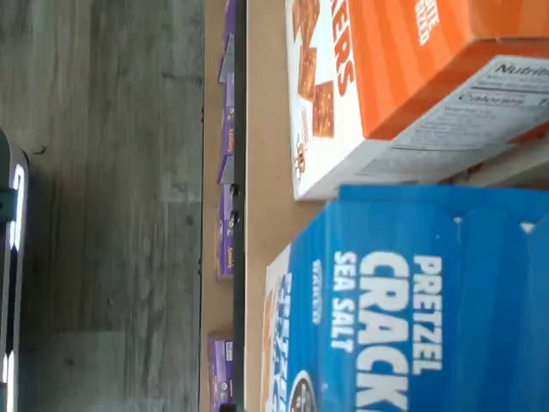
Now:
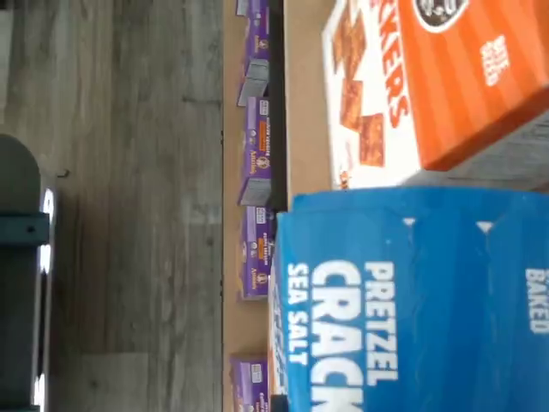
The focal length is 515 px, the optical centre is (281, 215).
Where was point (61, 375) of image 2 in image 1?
[36, 353]
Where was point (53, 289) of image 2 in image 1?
[25, 266]
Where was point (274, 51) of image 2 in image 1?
[239, 19]
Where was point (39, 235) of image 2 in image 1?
[7, 211]
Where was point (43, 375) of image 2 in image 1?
[12, 352]
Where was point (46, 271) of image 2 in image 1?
[17, 248]
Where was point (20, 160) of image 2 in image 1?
out of view
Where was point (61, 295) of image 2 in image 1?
[37, 272]
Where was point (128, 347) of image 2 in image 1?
[105, 325]
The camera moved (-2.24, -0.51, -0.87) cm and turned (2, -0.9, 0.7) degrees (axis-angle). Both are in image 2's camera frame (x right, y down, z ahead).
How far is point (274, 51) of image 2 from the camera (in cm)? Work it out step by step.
In image 1: (239, 19)
Lens distortion: small
Corrected for the turn = (239, 19) rotated by (-2, 0.9, -0.7) degrees = (245, 40)
Disparity in x = 245 − 274 = -29 px
Pixels from centre = 245 − 281 = -36 px
Depth = (focal length × move right − pixels from centre × move ahead) / disparity = (515 × (-2.24) − (-36) × (-0.87)) / (-29) = (-1153.6 − 31.32) / (-29) = -1184.92 / (-29) = 40.9 cm
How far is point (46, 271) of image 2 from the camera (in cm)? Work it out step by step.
In image 1: (17, 248)
Lens distortion: small
Corrected for the turn = (17, 248) rotated by (-2, 0.9, -0.7) degrees = (27, 269)
Disparity in x = 27 − 46 = -19 px
Pixels from centre = 27 − 281 = -254 px
Depth = (focal length × move right − pixels from centre × move ahead) / disparity = (515 × (-2.24) − (-254) × (-0.87)) / (-19) = (-1153.6 − 220.98) / (-19) = -1374.58 / (-19) = 72.3 cm
